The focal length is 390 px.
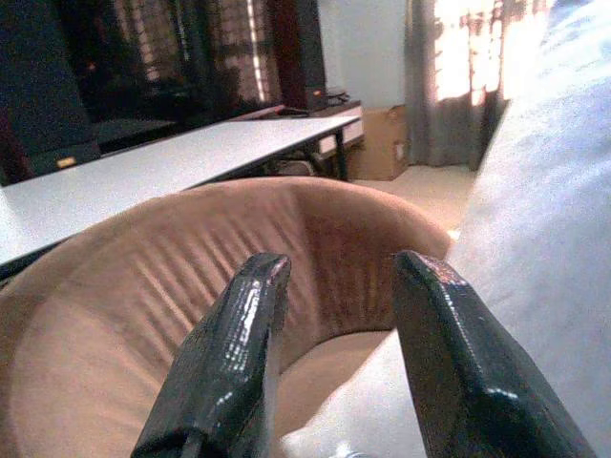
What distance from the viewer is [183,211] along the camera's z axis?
0.687 meters

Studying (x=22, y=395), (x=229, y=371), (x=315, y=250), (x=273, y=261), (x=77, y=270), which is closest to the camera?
(x=229, y=371)

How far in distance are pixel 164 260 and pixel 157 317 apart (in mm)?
92

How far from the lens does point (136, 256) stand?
0.597m

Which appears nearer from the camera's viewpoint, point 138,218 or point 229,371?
point 229,371

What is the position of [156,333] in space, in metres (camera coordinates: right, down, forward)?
(-0.222, 0.148, 0.562)

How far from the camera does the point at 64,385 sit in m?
0.421

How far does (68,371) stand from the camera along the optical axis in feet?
1.428

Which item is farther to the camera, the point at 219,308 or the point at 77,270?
the point at 77,270

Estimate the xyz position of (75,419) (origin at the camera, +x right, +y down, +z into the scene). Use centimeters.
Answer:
(-24.1, 19.4, 39.9)

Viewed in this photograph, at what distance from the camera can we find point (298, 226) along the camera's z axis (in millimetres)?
775

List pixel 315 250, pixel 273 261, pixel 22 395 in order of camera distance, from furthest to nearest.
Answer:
pixel 315 250, pixel 22 395, pixel 273 261

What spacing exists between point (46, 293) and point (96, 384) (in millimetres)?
144

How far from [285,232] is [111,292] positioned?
330mm

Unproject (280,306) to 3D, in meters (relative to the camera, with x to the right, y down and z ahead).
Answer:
(-0.006, 0.016, 0.082)

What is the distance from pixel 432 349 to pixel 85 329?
0.528m

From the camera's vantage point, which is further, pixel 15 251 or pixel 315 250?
pixel 315 250

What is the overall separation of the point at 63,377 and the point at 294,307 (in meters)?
0.406

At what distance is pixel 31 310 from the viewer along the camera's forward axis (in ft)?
1.561

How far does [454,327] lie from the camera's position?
68 millimetres

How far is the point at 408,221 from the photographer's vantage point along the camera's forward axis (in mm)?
770

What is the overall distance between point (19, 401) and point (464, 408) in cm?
47.0

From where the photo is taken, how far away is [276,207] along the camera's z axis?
0.771 m
